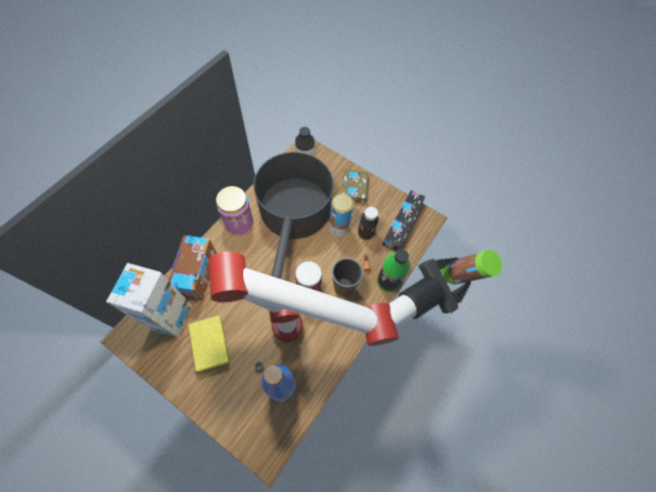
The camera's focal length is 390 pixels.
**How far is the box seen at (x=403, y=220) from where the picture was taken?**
40.1 inches.

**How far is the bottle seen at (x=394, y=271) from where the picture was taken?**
33.9 inches.

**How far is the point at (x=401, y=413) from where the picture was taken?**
57.3 inches.

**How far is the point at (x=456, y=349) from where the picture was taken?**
61.7 inches.

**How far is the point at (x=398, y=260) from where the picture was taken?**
32.7 inches.

